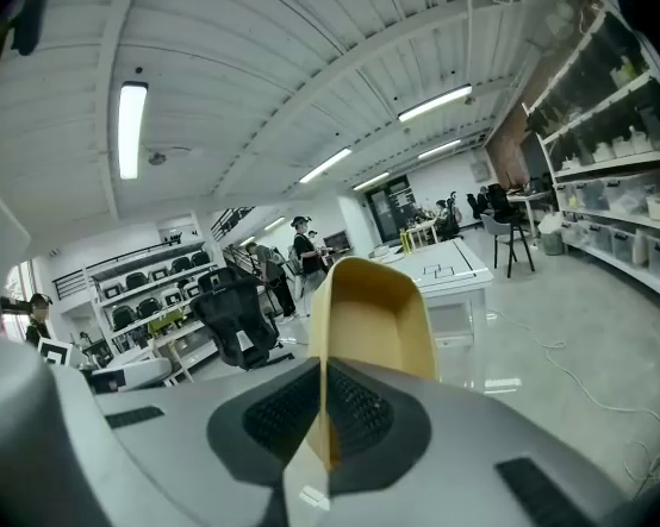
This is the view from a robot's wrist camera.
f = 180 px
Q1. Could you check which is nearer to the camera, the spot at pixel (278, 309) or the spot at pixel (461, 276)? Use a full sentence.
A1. Of the spot at pixel (278, 309) and the spot at pixel (461, 276), the camera is closer to the spot at pixel (461, 276).

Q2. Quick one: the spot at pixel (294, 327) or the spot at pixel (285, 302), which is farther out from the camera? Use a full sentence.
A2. Depth comparison of the spot at pixel (285, 302) and the spot at pixel (294, 327): the farther is the spot at pixel (285, 302).

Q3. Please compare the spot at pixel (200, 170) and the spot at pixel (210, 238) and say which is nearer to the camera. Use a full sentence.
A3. Depth-wise, of the spot at pixel (200, 170) and the spot at pixel (210, 238), the nearer is the spot at pixel (200, 170).

